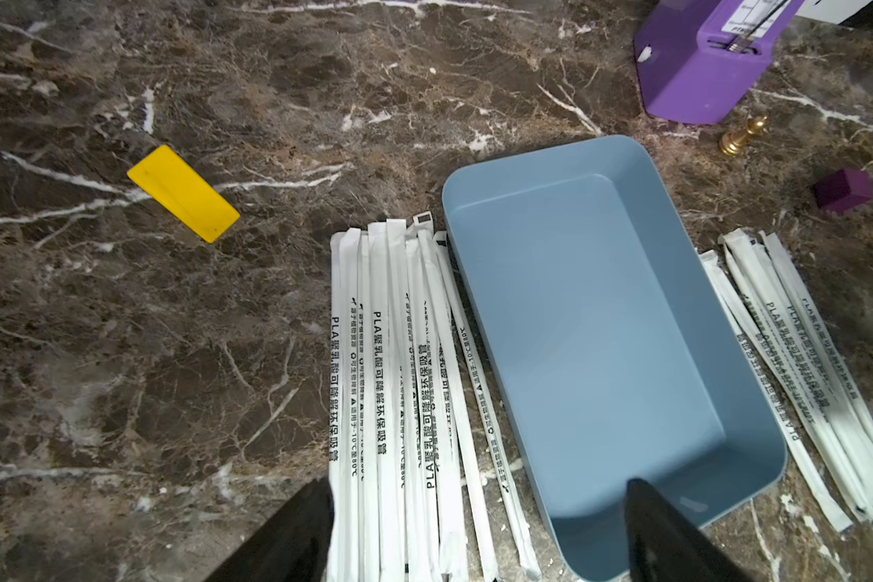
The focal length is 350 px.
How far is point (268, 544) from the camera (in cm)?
7.0
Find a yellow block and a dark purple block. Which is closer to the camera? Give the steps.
Yellow block: pixel (161, 174), depth ≈ 22.6 cm
Dark purple block: pixel (845, 189), depth ≈ 35.0 cm
Compare the depths: 22.6 < 35.0
Closer: yellow block
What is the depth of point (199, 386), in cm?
22.8
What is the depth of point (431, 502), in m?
0.230
